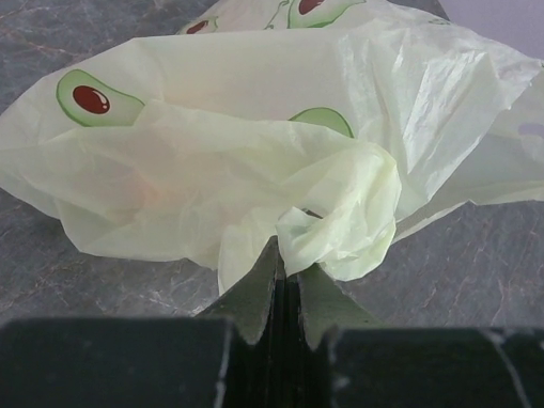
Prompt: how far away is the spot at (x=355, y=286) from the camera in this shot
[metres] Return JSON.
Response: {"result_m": 0.483}

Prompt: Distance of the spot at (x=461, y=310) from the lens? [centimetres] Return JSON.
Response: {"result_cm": 55.0}

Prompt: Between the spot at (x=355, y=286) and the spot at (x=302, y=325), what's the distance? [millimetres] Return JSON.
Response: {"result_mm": 423}

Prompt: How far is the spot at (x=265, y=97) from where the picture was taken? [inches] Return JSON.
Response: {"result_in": 7.2}

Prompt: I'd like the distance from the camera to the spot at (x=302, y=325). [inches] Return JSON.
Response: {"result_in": 3.0}

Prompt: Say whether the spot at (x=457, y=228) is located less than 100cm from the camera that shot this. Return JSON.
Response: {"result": true}

